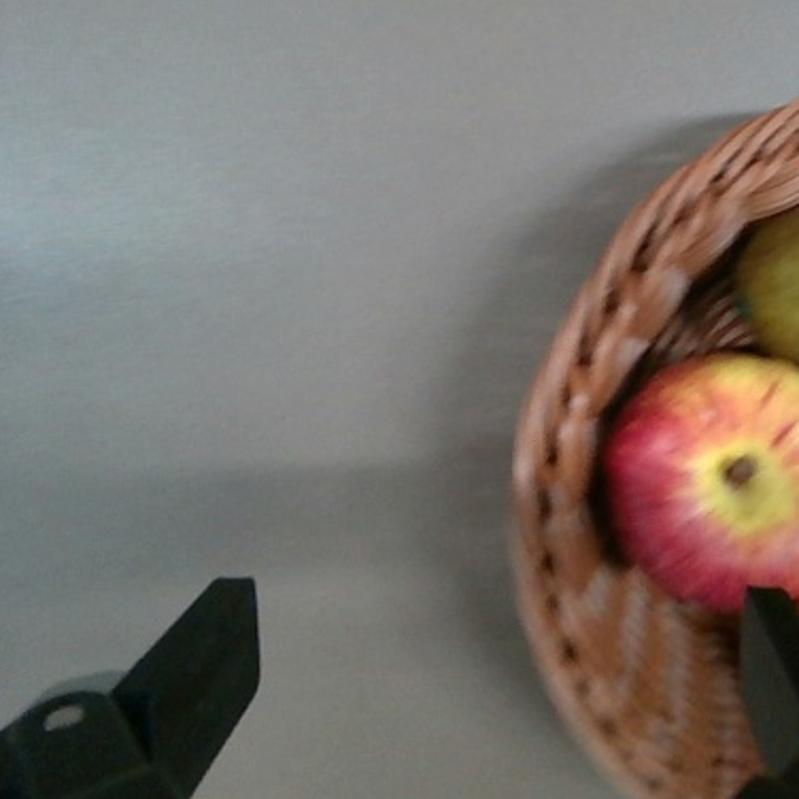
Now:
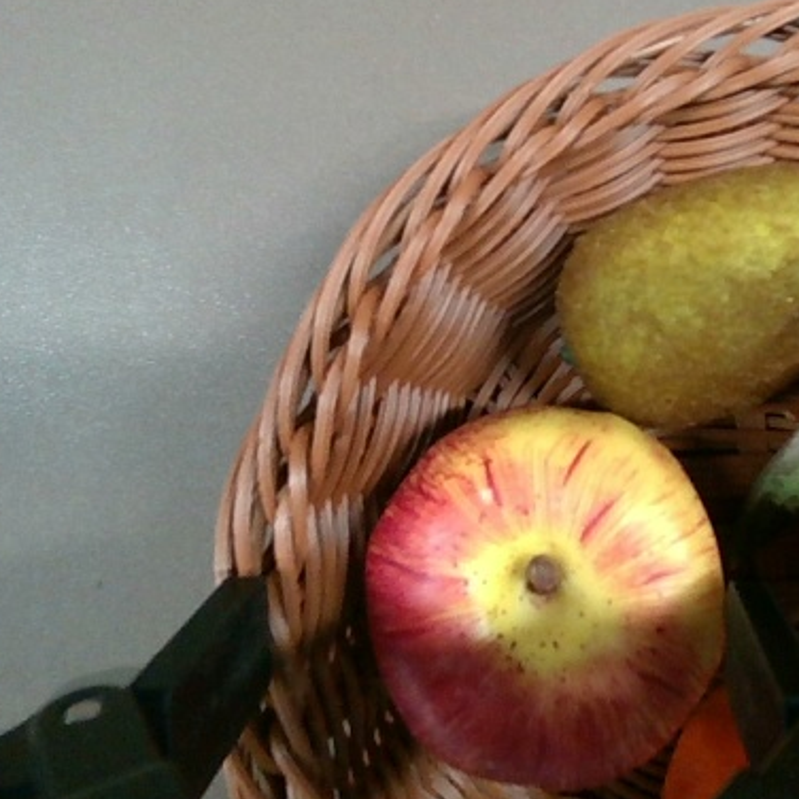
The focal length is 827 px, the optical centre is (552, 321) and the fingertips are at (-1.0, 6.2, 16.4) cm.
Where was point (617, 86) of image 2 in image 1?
out of view
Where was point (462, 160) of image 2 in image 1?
[696, 185]
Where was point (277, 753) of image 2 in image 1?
[555, 577]
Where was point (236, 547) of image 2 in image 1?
[536, 445]
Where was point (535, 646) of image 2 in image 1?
[736, 515]
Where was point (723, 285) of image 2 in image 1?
out of view
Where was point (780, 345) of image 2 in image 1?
out of view
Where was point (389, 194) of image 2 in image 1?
[645, 208]
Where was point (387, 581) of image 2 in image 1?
[635, 470]
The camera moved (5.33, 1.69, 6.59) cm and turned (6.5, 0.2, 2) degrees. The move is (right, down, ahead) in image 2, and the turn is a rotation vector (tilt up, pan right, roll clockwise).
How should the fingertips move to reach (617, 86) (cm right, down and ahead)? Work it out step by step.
Match in image 1: out of view, so can't triangulate
Depth by eye ~ 15.9 cm
Right of the camera = (x - centre x) * depth / focal length = (617 - 552) * 15.9 / 827 = 1.2 cm
Down from the camera = (y - centre y) * depth / focal length = (86 - 321) * 15.9 / 827 = -4.5 cm
From the fingertips = (right, down, depth) - fingertips = (1.2, -4.5, 15.9) - (-1.0, 6.2, 16.4) = (2.2, -10.7, -0.5) cm
Between the fingers? no
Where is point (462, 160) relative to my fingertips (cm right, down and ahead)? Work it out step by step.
Match in image 1: (696, 185)
Lens distortion: small
With the camera's turn undone = (696, 185) rotated by (-6.5, -0.2, -2) degrees = (688, 275)
Parallax in x = 688 - 462 = 226 px
Pixels from centre = 688 - 552 = 136 px
Depth = (focal length * move right - pixels from centre * move ahead) / parallax = (827 * 5.33 - 136 * 6.59) / 226 = (4407.91 - 896.24) / 226 = 3511.67 / 226 = 15.5 cm
Right of the camera = (x - centre x) * depth / focal length = (462 - 552) * 15.5 / 827 = -1.7 cm
Down from the camera = (y - centre y) * depth / focal length = (160 - 321) * 15.5 / 827 = -3.0 cm
From the fingertips = (right, down, depth) - fingertips = (-1.7, -3.0, 15.5) - (-1.0, 6.2, 16.4) = (-0.7, -9.2, -0.9) cm
Between the fingers? no
